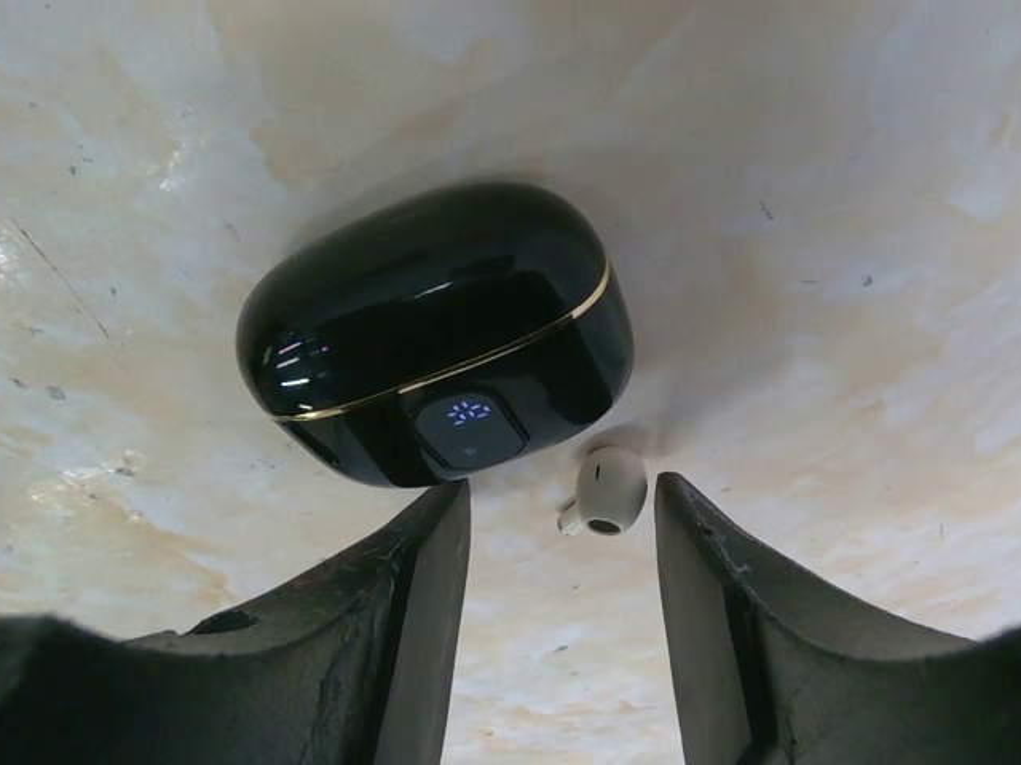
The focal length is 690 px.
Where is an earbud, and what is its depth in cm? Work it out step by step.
Pixel: (608, 486)
Edge pixels: (576, 482), (639, 511)
Span in the image = √((639 - 576)² + (511 - 482)²) = 69 px
Real span ≈ 1.5 cm
Distance from the camera = focal length · real span / span in the image = 690 · 1.5 / 69 = 15.0 cm
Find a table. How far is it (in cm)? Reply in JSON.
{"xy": [942, 239], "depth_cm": 12.2}
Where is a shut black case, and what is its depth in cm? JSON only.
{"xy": [431, 327], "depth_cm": 8.6}
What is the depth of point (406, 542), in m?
0.099
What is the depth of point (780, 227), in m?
0.113
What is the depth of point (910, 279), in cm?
12.8
